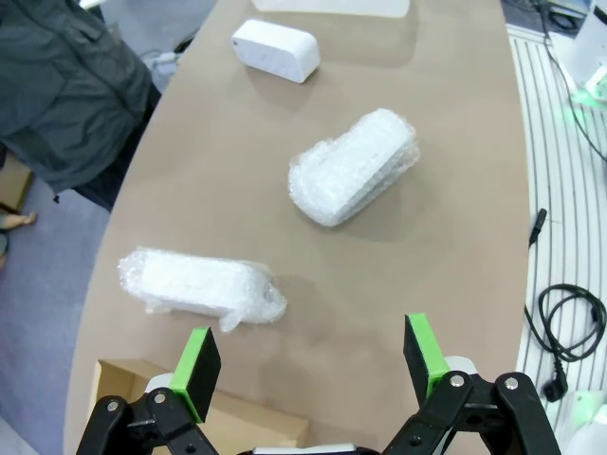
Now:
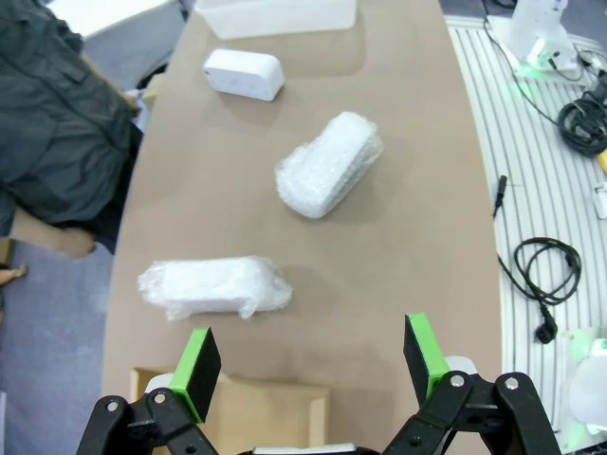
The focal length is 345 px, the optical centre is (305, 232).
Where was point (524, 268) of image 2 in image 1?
[546, 316]
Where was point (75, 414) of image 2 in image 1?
[60, 370]
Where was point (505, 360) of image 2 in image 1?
hidden
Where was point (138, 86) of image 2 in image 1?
[176, 50]
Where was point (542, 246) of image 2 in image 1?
[569, 295]
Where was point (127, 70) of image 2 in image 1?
[168, 32]
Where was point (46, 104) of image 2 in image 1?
[59, 59]
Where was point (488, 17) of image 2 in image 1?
[550, 33]
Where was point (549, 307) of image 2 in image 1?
[564, 363]
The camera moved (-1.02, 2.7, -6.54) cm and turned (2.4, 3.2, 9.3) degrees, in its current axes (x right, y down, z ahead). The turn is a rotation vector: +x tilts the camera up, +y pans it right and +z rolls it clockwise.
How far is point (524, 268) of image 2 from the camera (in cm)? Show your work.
Same point in image 1: (546, 316)
Lens distortion: too large to triangulate
Estimated depth ≈ 54.0 cm
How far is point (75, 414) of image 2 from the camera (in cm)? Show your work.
Same point in image 1: (60, 370)
Lens distortion: too large to triangulate
Estimated depth ≈ 135.7 cm
